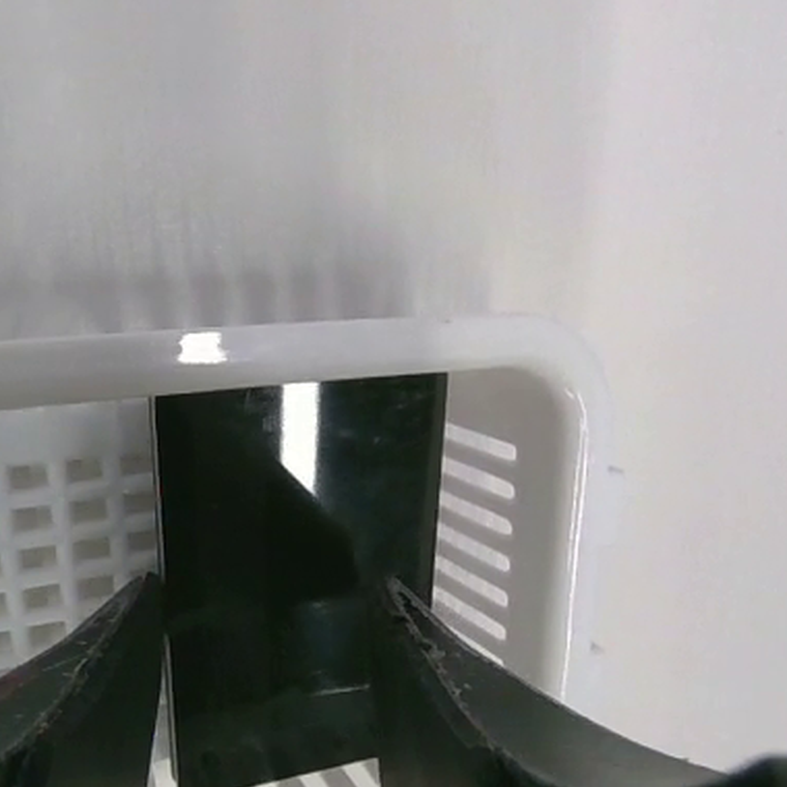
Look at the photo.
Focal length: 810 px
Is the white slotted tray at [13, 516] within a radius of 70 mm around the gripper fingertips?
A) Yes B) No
A) Yes
